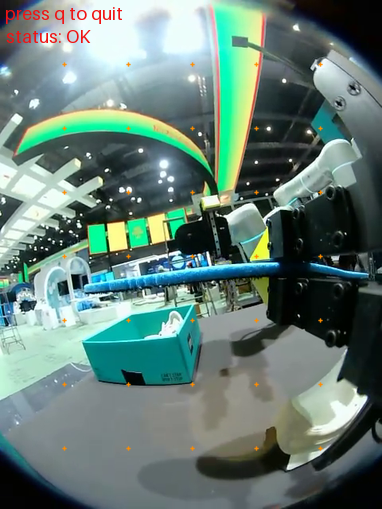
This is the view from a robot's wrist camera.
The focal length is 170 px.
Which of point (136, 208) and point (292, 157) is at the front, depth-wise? Point (292, 157)
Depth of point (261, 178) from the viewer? 6.18 meters
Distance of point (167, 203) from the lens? 7.04 meters
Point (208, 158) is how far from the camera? 5.11 meters
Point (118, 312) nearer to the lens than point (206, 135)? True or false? False
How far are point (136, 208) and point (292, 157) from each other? 7.07 meters
